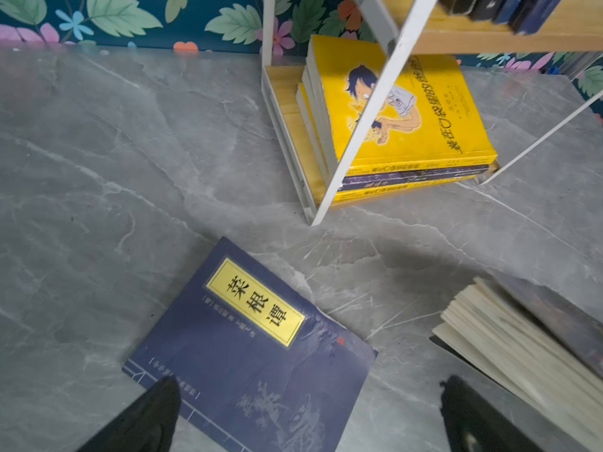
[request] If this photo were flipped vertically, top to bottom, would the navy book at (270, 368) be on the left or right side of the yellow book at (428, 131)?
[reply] left
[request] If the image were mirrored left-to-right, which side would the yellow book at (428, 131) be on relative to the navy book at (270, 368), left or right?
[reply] left
